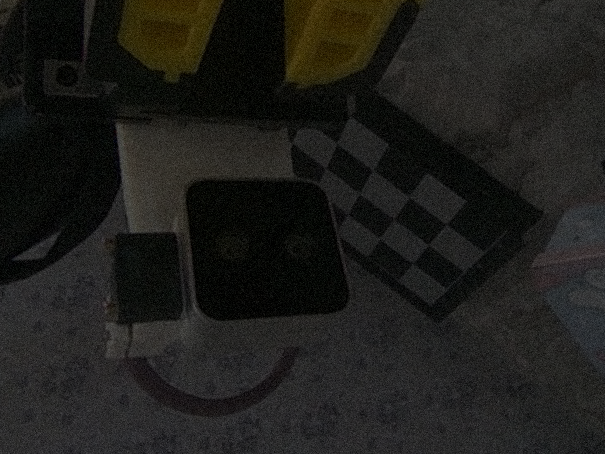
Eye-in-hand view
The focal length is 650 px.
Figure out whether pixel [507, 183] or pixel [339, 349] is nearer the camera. Pixel [507, 183]
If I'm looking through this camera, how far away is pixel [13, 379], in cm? 64.6 centimeters
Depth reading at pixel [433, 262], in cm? 60.2 centimeters
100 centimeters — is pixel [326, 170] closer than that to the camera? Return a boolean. True
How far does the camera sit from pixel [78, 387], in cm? 65.8 centimeters
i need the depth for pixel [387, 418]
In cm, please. 73.2 centimeters
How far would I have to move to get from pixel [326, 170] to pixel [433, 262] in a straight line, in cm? 13.2 centimeters
